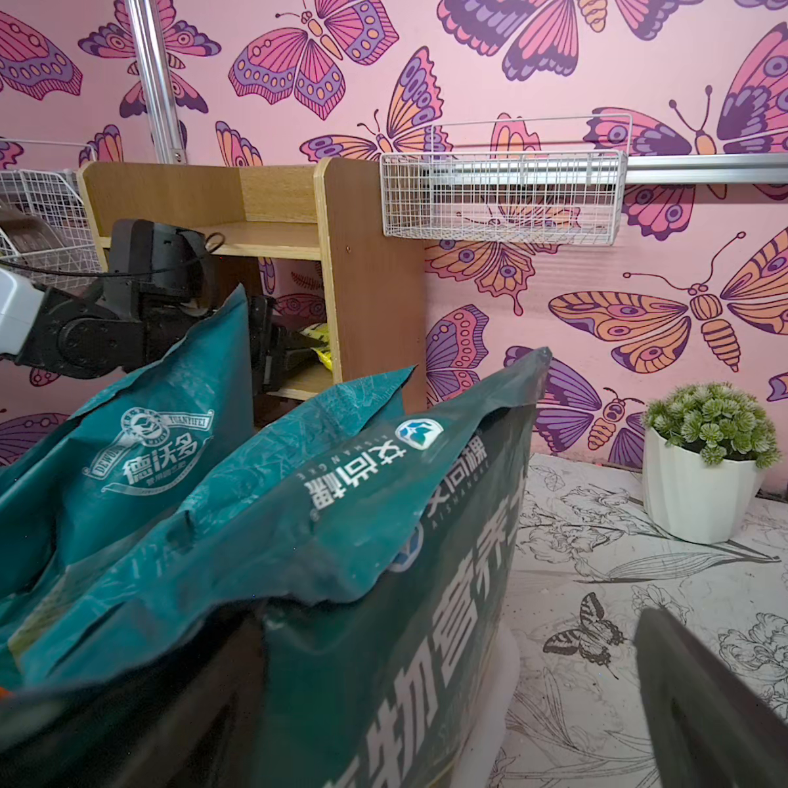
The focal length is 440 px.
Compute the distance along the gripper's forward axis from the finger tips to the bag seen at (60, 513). 11.0 cm
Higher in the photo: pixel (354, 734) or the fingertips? The fingertips
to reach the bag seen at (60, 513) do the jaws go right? No
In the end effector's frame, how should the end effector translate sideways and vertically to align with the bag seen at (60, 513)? 19.9 cm to the left and 6.6 cm down
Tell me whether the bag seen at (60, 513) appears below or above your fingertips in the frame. Above
